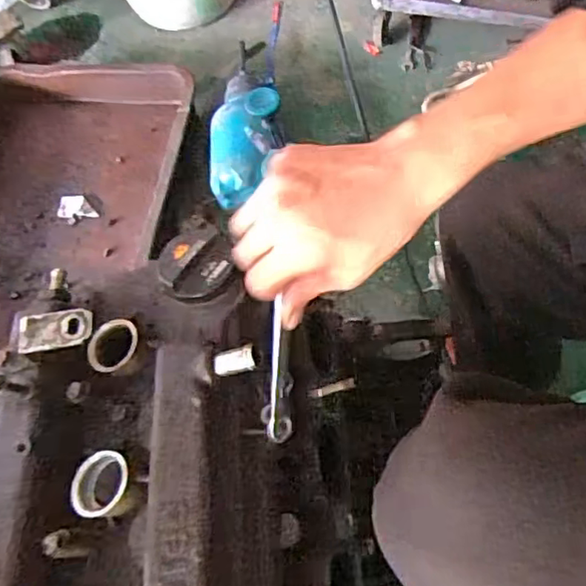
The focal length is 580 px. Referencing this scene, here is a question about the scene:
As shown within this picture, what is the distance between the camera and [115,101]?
129.3 centimetres

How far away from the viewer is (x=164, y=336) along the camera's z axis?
45.9cm

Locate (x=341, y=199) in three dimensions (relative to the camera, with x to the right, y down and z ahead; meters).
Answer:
(0.028, -0.051, 0.305)

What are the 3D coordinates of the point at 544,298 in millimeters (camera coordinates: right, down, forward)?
(248, 6, 537)

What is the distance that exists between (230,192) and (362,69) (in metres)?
0.442

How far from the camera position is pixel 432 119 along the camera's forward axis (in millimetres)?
314

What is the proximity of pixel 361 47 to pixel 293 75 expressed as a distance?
0.554 feet

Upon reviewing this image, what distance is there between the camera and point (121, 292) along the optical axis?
0.485m

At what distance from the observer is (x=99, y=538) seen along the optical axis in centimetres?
41.6

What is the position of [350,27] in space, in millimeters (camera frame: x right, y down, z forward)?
(137, -635, 1295)

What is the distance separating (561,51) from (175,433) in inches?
13.06

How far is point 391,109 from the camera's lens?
4.084 ft

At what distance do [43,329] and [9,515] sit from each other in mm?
107

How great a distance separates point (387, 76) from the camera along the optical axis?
1.230m

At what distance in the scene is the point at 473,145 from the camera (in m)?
0.304

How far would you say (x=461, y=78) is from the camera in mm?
1064
